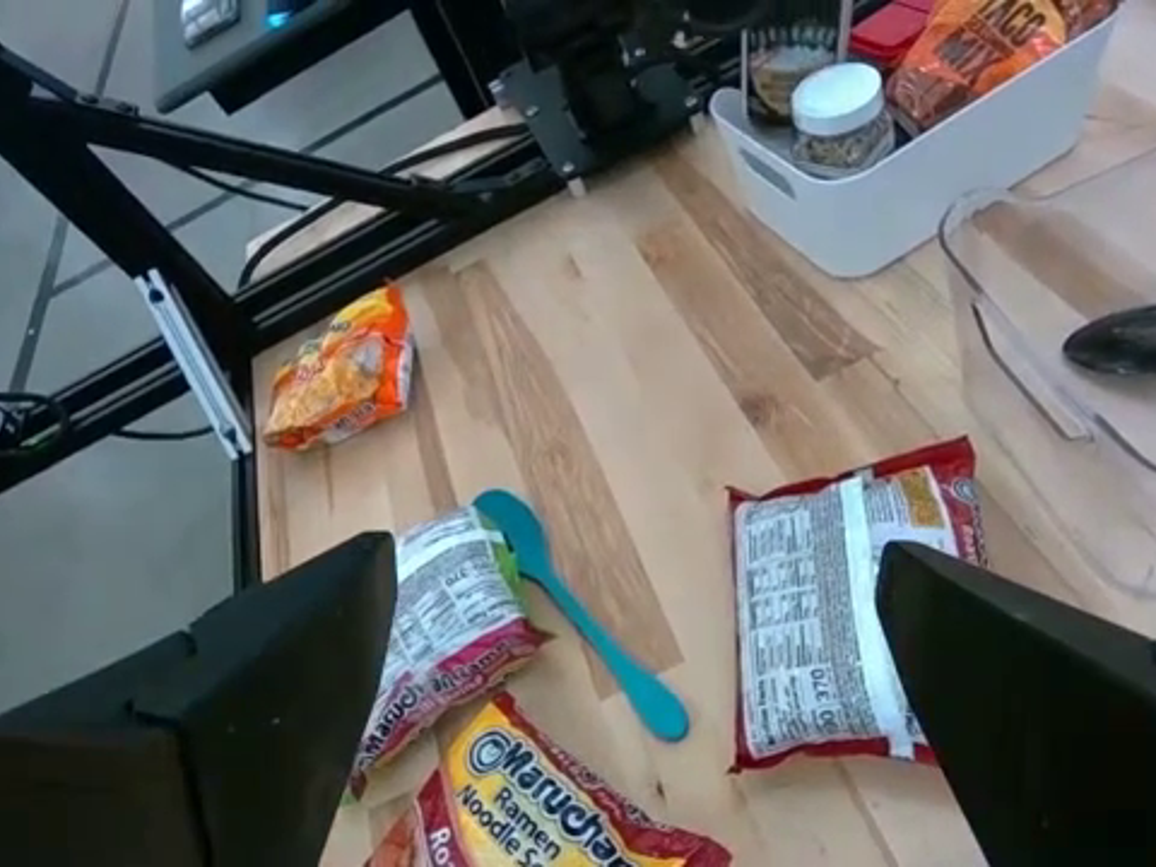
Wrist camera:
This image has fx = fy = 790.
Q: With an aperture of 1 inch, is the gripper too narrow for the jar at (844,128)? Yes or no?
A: Yes.
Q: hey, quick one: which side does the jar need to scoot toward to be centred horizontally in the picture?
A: left
